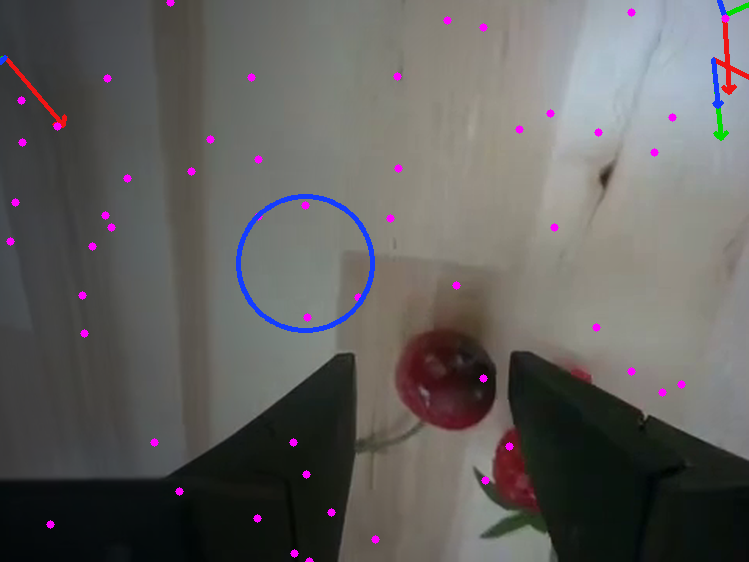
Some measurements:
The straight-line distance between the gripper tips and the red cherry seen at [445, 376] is 6 mm.
